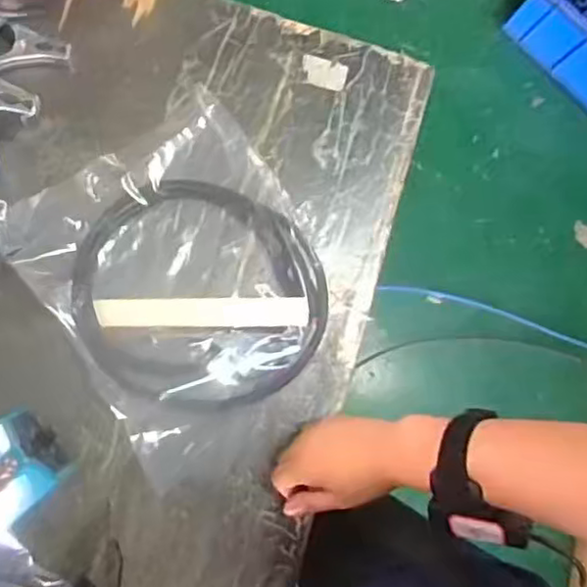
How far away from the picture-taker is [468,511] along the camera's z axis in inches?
20.68

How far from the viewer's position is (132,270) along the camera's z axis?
60.2cm

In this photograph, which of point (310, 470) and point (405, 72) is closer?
point (310, 470)

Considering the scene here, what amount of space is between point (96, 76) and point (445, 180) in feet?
3.605

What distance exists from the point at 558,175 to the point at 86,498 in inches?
54.11

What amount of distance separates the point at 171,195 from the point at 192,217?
2.9 cm

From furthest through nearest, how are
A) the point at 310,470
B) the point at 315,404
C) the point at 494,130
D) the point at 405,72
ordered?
the point at 494,130 → the point at 405,72 → the point at 315,404 → the point at 310,470

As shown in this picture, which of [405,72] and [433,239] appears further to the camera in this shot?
[433,239]

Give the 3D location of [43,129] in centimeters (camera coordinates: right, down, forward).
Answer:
(-24.3, -16.0, 60.4)

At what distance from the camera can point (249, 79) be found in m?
0.659

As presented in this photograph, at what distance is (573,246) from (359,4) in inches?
29.55

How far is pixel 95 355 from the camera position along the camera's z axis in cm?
57.6

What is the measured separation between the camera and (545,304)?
1.662 m

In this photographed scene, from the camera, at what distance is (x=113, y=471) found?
576 mm

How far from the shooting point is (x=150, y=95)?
0.636m

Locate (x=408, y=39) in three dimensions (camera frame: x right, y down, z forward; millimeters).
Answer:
(253, -587, 1577)

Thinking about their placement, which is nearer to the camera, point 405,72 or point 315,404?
point 315,404

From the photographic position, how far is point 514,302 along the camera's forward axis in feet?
5.396

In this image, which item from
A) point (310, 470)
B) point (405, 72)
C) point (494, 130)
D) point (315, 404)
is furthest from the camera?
point (494, 130)

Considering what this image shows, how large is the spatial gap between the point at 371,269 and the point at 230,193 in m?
0.154

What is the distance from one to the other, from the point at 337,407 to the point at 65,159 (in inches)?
13.79

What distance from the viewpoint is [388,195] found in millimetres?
672

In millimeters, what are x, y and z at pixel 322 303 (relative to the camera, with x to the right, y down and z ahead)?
(23, 8, 617)
